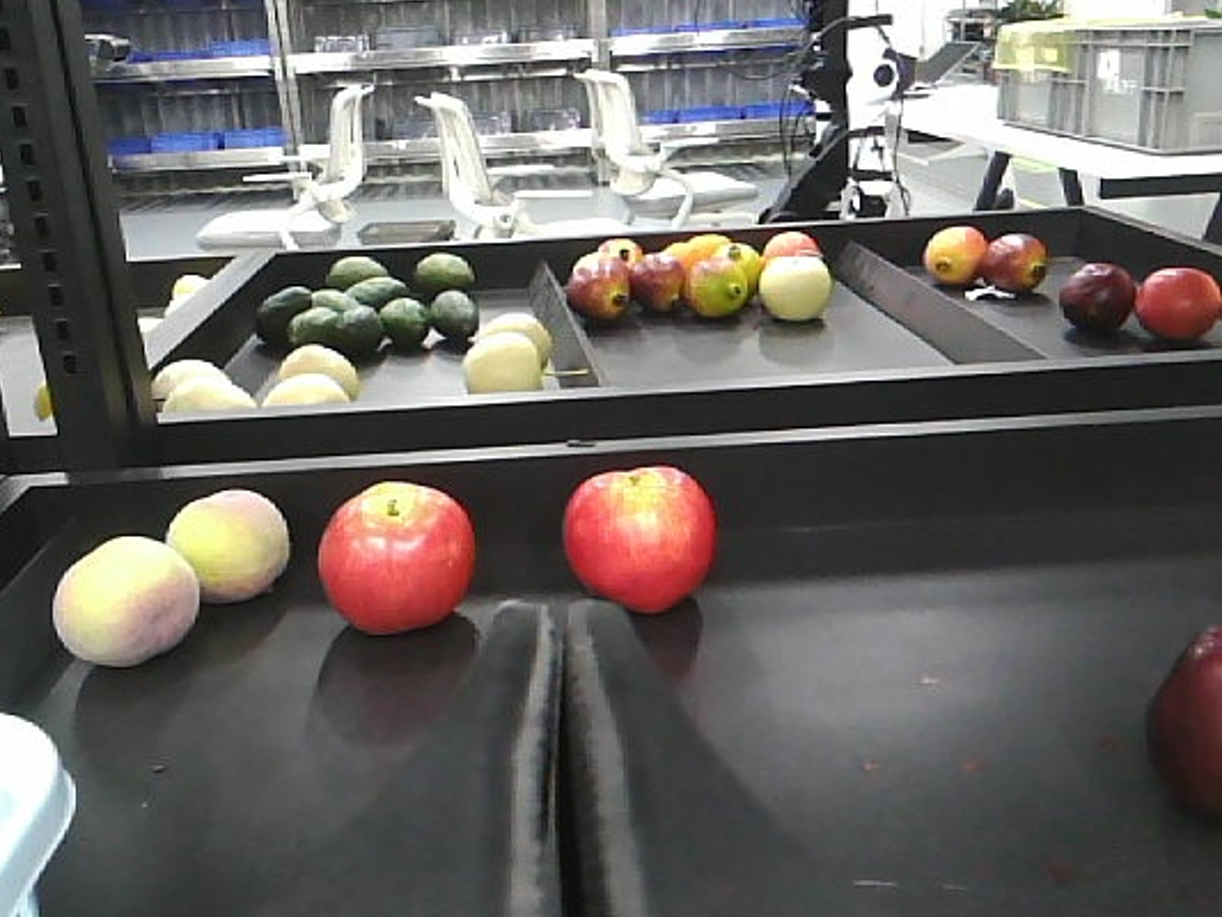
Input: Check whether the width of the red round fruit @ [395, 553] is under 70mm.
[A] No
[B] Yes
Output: A
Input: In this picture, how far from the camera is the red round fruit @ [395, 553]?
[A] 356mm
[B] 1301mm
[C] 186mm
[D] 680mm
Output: D
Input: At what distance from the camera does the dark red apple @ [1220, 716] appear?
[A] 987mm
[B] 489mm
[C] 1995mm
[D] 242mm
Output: B
